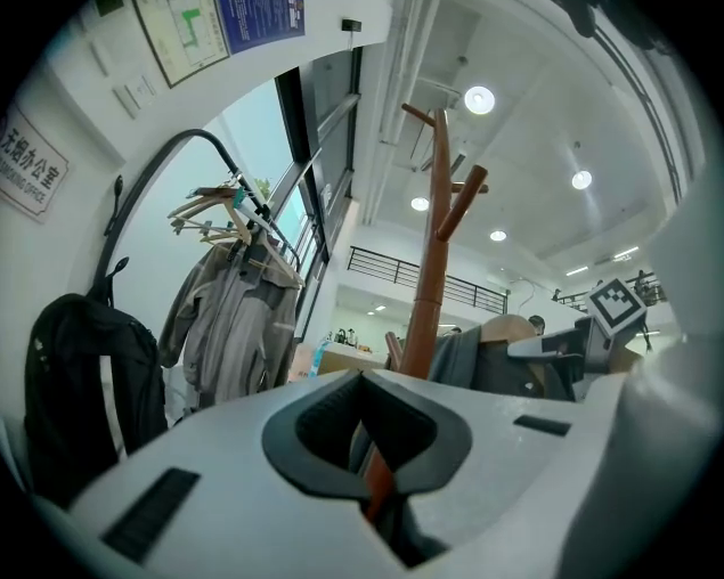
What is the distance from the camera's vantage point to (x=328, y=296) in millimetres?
3896

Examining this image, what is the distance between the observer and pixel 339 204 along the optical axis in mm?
3492

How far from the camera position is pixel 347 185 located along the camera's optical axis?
3.53 meters

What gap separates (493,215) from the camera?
4171 mm

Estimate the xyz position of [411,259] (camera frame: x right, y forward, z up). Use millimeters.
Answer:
(1584, 5413, 977)

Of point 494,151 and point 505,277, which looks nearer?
point 494,151

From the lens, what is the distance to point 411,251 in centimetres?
548.1

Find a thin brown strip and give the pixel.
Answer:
(377, 483)

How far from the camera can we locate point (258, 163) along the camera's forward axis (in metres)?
0.92

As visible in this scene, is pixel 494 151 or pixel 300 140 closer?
pixel 300 140

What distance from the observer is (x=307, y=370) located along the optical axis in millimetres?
2610

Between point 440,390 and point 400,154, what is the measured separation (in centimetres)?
464.6

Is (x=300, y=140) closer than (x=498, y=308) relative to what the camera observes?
Yes

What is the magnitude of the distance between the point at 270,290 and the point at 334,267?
131.47 inches

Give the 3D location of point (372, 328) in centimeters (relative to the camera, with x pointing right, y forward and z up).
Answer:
(33.0, 547.0, -127.0)

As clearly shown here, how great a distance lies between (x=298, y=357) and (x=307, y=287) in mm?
1176

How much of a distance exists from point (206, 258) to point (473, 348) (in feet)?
3.19

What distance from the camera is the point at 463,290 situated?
5.23 m
